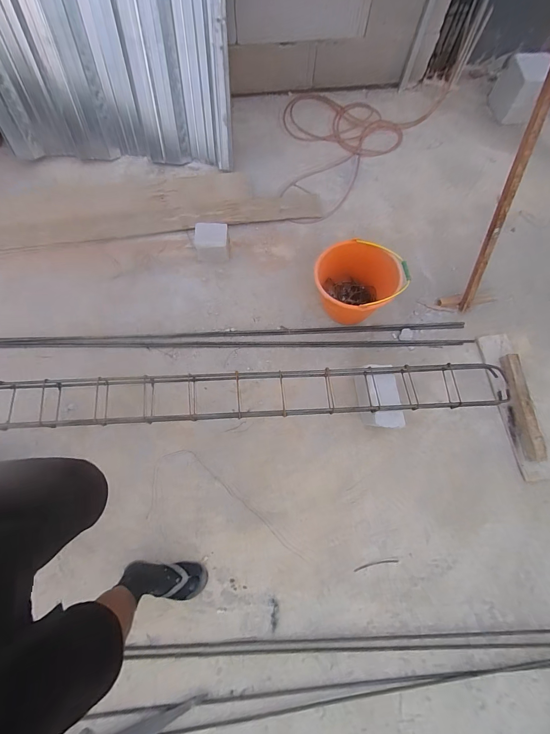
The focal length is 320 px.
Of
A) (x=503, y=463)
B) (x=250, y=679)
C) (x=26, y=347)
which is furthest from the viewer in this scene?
(x=26, y=347)

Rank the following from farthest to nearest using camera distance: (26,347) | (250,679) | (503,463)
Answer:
(26,347)
(503,463)
(250,679)

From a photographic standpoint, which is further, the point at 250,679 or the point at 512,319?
the point at 512,319

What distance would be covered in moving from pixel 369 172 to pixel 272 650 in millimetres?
2101

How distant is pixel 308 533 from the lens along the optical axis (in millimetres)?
1147

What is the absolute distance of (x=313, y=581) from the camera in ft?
3.627

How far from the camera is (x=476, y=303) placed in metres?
1.447

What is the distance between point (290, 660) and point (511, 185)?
175.1 centimetres

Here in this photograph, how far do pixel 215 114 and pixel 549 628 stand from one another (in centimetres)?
273.4

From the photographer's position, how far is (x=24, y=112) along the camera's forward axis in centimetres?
181.4

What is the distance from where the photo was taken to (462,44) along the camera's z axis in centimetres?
177.5

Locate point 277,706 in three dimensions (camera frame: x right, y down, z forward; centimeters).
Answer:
(0.7, 104.9, 100.4)

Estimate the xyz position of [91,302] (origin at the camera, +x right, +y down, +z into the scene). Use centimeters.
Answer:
(-92.4, -32.5, 163.5)

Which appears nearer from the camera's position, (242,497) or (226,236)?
(242,497)

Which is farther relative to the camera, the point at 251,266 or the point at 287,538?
the point at 251,266

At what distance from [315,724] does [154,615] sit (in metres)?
0.593

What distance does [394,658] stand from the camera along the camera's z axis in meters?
1.046

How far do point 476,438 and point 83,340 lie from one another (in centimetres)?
166.8

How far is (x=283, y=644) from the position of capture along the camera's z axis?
1.046 m

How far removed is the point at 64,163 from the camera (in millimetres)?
1925

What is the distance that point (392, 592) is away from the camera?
3.641 ft

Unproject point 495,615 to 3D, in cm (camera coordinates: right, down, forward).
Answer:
(72.9, 81.8, 107.2)

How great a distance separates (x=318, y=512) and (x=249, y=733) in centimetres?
65.4
